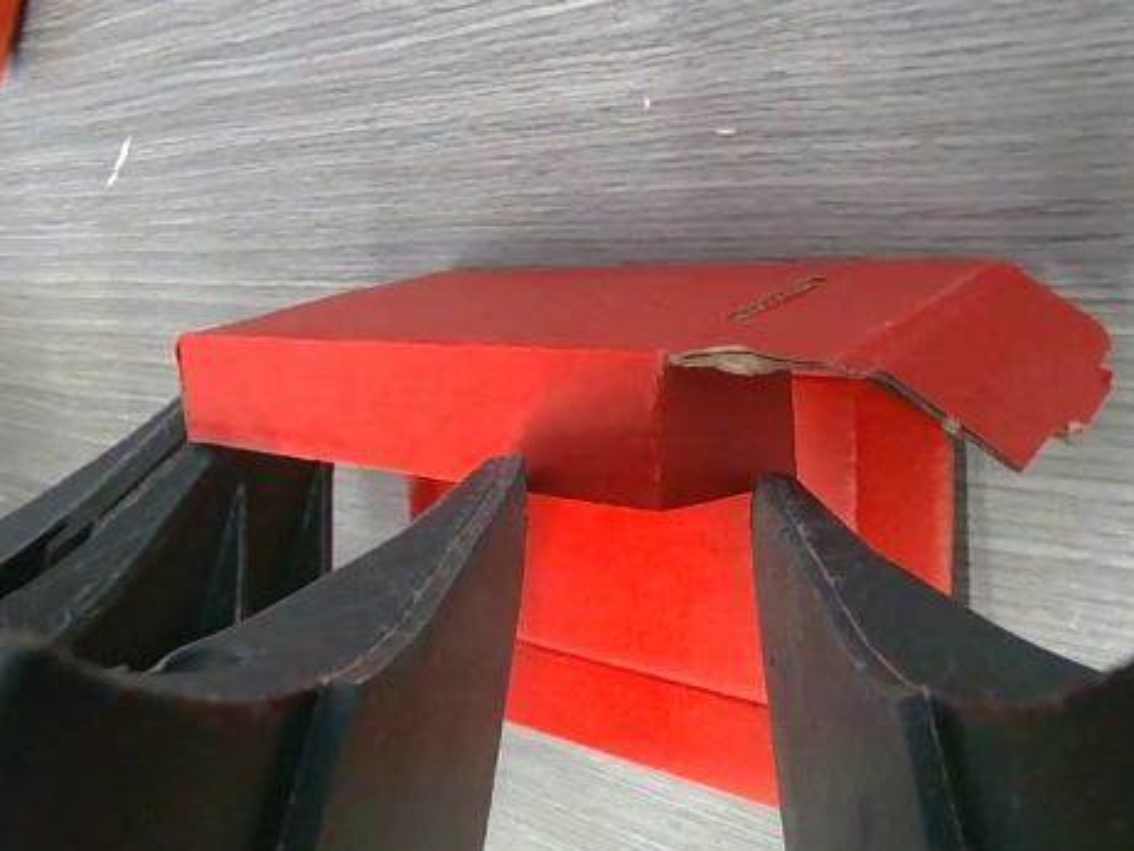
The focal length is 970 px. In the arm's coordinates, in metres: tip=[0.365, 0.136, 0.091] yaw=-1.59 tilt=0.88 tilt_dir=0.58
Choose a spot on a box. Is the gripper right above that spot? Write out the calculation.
Box: at (601, 372)
Going straight down, the gripper lands at: (635, 486)
Error right in the image ≈ -0.003 m
Error up in the image ≈ 0.019 m
Image right, in the arm's axes = (cos(yaw), sin(yaw)) = (cos(-1.59), sin(-1.59)) = (-0.019, -1.000)
Image up, in the arm's axes = (-sin(yaw), cos(yaw)) = (1.000, -0.019)
Move = error right × image right + error up × image up = -0.003 × (-0.019, -1.000) + 0.019 × (1.000, -0.019) = (0.019, 0.003) m
Target = tip + move = (0.365, 0.136) + (0.019, 0.003) = (0.384, 0.139) m
Length of the move = √(0.019² + 0.003²) = 0.019 m
Lined up (within 0.02 m)? 0.019 < 0.02, so yes
